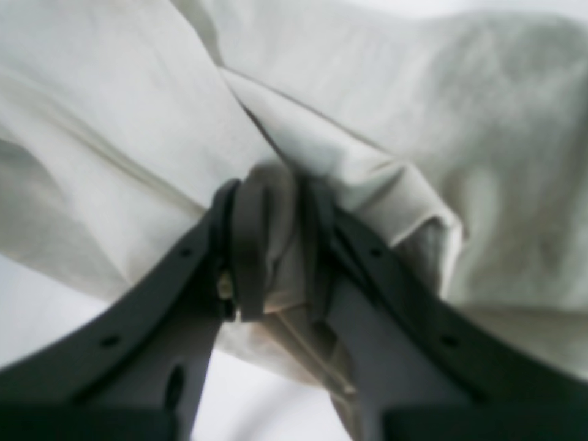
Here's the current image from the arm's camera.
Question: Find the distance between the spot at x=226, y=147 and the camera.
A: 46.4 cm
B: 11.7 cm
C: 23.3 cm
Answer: B

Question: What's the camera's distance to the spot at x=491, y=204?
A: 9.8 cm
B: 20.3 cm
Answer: A

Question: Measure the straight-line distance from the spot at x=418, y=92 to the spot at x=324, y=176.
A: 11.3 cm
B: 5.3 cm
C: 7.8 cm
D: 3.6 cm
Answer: D

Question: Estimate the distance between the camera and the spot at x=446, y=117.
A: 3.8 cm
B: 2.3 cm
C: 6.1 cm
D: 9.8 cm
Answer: D

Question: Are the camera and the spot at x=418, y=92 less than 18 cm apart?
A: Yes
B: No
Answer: A

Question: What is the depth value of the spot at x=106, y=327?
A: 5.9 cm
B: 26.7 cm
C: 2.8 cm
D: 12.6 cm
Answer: A

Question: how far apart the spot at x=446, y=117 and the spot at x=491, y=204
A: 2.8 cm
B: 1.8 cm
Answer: A

